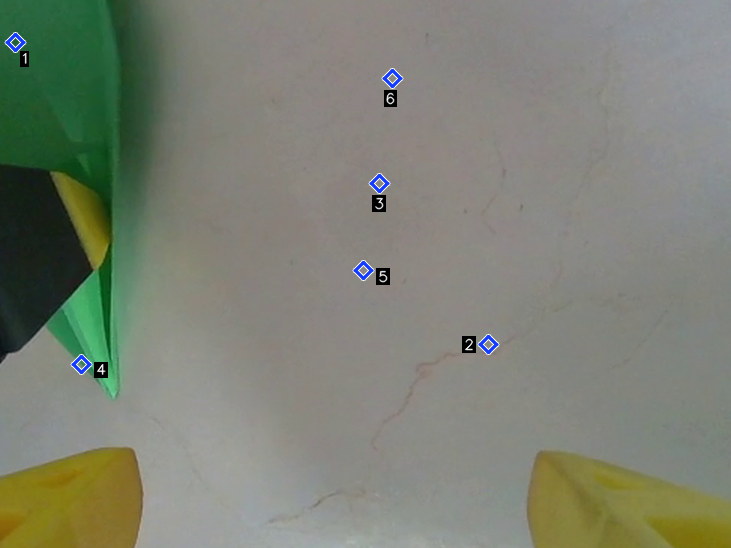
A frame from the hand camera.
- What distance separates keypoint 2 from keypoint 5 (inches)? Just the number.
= 1.6
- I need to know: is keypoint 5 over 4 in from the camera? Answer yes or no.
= Yes.
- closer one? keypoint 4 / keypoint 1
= keypoint 1
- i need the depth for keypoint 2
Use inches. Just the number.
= 5.8
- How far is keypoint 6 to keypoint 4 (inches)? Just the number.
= 7.0
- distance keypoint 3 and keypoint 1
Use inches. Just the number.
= 6.1
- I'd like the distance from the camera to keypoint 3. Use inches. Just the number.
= 6.3
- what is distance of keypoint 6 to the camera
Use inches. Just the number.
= 6.1
